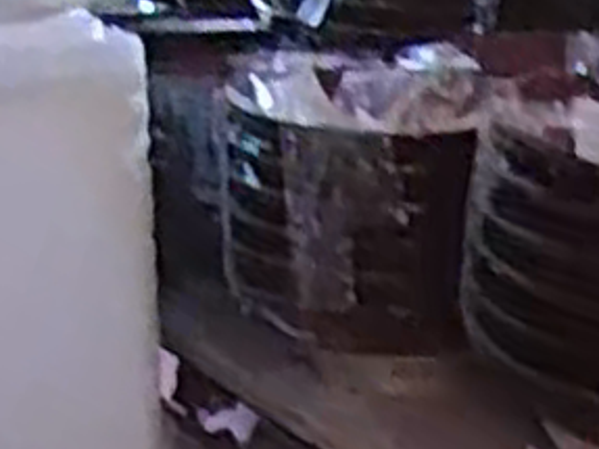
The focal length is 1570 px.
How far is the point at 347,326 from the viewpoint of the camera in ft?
2.38

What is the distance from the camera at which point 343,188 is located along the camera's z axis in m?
0.71

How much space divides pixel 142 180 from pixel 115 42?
64 mm

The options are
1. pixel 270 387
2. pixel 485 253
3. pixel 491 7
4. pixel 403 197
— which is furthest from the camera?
pixel 491 7

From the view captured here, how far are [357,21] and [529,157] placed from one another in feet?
1.34

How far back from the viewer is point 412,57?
95.9cm

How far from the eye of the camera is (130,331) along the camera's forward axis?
74.5 centimetres

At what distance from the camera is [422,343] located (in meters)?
0.72

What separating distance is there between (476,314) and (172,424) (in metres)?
0.46

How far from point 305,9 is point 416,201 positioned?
30.4 centimetres

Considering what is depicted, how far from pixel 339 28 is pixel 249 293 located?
0.908ft

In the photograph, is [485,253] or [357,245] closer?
[485,253]

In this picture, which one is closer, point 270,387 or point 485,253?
point 485,253

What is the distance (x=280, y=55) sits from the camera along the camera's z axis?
100.1 cm

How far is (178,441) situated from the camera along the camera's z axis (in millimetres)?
1071

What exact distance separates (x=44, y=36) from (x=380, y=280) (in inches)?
7.77

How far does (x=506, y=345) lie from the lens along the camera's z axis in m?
0.64

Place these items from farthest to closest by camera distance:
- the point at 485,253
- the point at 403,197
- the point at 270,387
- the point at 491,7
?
the point at 491,7, the point at 270,387, the point at 403,197, the point at 485,253

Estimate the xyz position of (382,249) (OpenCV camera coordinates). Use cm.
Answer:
(3.8, 1.1, 71.7)

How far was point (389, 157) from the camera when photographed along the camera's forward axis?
27.88 inches

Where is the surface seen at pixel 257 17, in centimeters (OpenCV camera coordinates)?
(-2.9, -14.2, 107.3)

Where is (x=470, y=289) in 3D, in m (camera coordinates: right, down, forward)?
(0.071, 0.027, 0.651)

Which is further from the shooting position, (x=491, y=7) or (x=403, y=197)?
(x=491, y=7)
